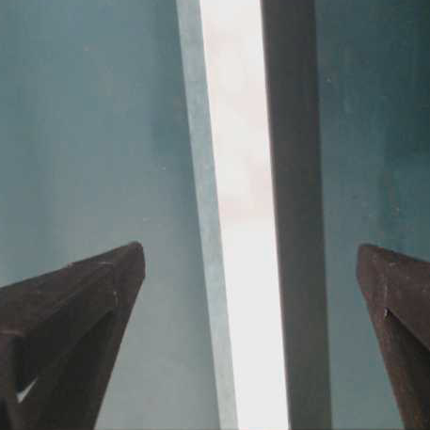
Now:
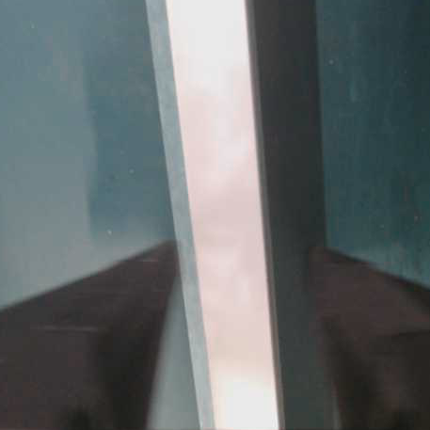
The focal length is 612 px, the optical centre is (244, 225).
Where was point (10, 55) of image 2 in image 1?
[68, 73]
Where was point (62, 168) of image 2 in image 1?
[107, 166]
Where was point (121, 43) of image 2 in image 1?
[159, 65]
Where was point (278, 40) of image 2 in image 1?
[286, 64]
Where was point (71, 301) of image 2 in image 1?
on the gripper
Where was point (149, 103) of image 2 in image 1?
[180, 113]
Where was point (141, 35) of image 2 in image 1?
[175, 58]
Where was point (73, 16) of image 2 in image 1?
[120, 43]
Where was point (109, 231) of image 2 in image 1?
[145, 219]
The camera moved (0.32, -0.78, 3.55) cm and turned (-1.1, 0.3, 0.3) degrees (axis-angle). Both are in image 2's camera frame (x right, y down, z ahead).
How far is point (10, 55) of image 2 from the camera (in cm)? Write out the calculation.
Match in image 1: (68, 73)
Lens distortion: small
Corrected for the turn = (68, 73) rotated by (1.1, -0.3, -0.3) degrees = (63, 61)
Disparity in x = 63 - 10 = 53 px
Pixels from centre = 63 - 244 = -181 px
Depth = (focal length · move right - pixels from centre · move ahead) / disparity = (612 · 0.32 - (-181) · 3.55) / 53 = (195.84 - (-642.55)) / 53 = 838.39 / 53 = 15.8 cm
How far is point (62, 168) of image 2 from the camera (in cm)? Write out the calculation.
Match in image 1: (107, 166)
Lens distortion: small
Corrected for the turn = (107, 166) rotated by (1.1, -0.3, -0.3) degrees = (103, 155)
Disparity in x = 103 - 62 = 41 px
Pixels from centre = 103 - 244 = -141 px
Depth = (focal length · move right - pixels from centre · move ahead) / disparity = (612 · 0.32 - (-141) · 3.55) / 41 = (195.84 - (-500.55)) / 41 = 696.39 / 41 = 17.0 cm
